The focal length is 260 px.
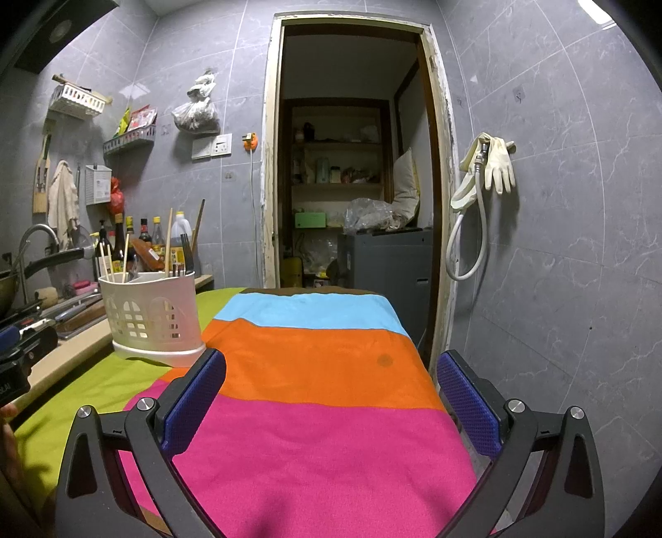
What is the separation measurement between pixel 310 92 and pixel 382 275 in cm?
176.8

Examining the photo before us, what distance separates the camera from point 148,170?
2.669 ft

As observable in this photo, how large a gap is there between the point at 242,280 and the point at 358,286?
2.013ft

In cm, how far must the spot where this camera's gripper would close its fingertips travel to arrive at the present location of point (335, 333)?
28.8

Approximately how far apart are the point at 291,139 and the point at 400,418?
2249mm

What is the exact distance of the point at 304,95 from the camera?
73.11 inches

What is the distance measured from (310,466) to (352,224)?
130.2 cm

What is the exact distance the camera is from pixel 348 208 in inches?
54.70

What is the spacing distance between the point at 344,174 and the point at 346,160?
13.7 cm

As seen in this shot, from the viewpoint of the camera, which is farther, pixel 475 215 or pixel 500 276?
pixel 475 215

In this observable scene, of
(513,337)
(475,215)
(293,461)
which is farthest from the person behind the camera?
(475,215)

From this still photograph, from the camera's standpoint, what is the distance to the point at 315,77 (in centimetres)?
161.7

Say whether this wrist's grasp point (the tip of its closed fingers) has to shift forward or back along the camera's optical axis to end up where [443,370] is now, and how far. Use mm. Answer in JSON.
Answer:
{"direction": "back", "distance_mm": 28}

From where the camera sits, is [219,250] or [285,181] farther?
[285,181]

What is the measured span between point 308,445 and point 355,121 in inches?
93.99

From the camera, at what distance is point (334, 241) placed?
211.7 centimetres

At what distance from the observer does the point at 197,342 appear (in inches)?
12.55

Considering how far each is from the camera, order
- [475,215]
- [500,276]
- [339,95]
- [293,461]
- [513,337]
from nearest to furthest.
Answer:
1. [293,461]
2. [513,337]
3. [500,276]
4. [475,215]
5. [339,95]

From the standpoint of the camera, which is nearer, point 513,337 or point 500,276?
point 513,337

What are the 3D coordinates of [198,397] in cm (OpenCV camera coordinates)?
(-4.9, 4.6, 7.9)

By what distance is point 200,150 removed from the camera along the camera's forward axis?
80.9 centimetres

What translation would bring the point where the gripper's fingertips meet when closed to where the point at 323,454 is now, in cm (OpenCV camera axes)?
(-0.5, 11.2, 4.6)

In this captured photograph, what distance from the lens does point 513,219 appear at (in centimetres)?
66.9

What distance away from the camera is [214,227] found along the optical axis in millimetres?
882

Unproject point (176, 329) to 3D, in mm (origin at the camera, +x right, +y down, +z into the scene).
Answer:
(-207, 72, 296)

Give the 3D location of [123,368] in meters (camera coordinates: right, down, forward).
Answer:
(-0.298, 0.135, 0.262)

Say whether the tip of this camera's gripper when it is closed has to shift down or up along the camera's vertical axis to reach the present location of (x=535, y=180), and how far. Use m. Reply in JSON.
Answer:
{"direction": "up", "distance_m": 0.321}
